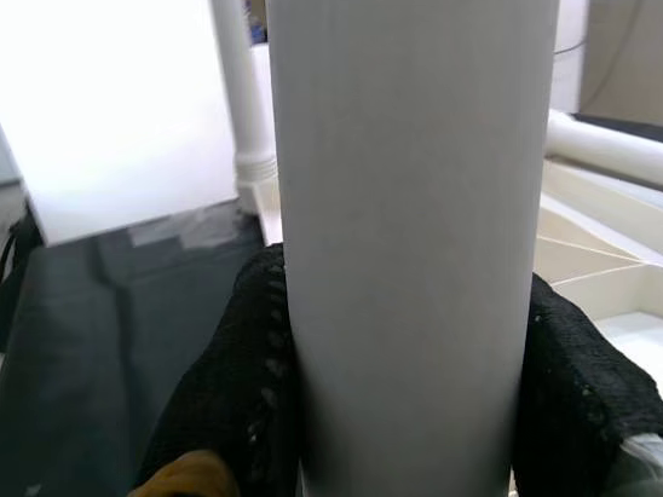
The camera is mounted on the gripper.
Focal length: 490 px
what depth is the spot at pixel (266, 330) at
(in centimetres)
Answer: Close to 6.8 cm.
Determine whether the leg near (410, 201) is positioned at a distance of less than 3 cm from the camera.
Answer: nope
Work out how far the spot at pixel (114, 441) is from the camera's viewpoint. (in centimetres)
Answer: About 24.8 cm.
